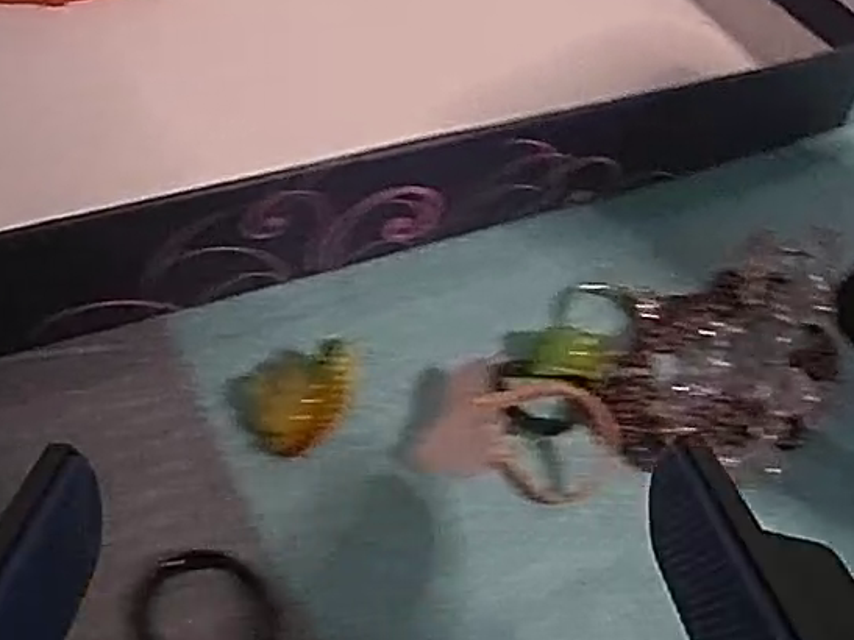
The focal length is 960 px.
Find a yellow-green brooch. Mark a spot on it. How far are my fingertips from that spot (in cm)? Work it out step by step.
Where the fingertips would meet: at (370, 457), depth ≈ 13.1 cm
Yellow-green brooch: at (295, 394), depth ≈ 16.3 cm
Forward = object depth - fingertip depth = 16.3 - 13.1 = 3.2 cm
Right of the fingertips ≈ -1.3 cm
Down from the fingertips ≈ -0.3 cm
Distance = √(forward² + right² + down²) = √(3.2² + (-1.3)² + (-0.3)²) = 3.5 cm
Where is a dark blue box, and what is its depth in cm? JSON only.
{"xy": [206, 263], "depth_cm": 17.5}
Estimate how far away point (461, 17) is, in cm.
27.0
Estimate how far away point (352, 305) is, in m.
0.189
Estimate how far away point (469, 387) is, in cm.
17.7
